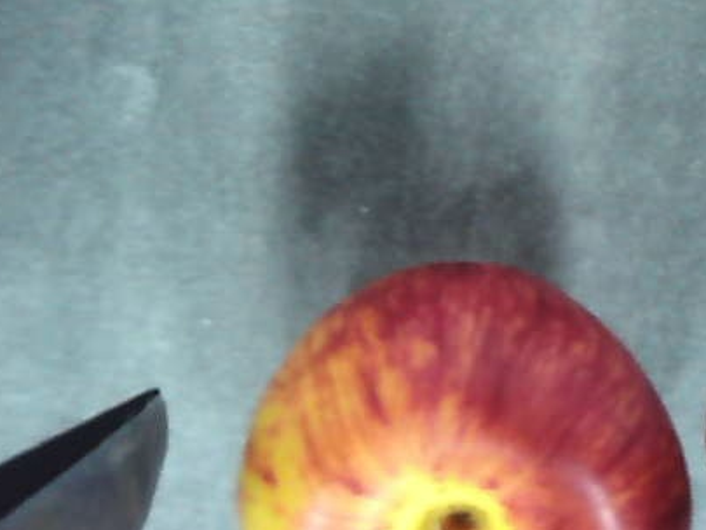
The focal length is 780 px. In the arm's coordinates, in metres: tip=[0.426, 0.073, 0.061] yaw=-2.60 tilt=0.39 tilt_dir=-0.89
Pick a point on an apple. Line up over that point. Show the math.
Apple: pixel (468, 471)
Going straight down, the gripper lands at: (447, 410)
Gap right in the picture ≈ 0.004 m
Gap up in the picture ≈ -0.005 m
Picture right, in the arm's axes = (cos(yaw), sin(yaw)) = (cos(-2.60), sin(-2.60)) = (-0.857, -0.516)
Picture up, in the arm's axes = (-sin(yaw), cos(yaw)) = (0.516, -0.857)
Move = gap right × picture right + gap up × picture up = 0.004 × (-0.857, -0.516) + (-0.005) × (0.516, -0.857) = (-0.006, 0.002) m
New position = tip + move = (0.426, 0.073) + (-0.006, 0.002) = (0.420, 0.075) m
Distance to move = √((-0.006)² + 0.002²) = 0.006 m
Already lined up (within 0.02 m)? 0.006 < 0.02, so yes
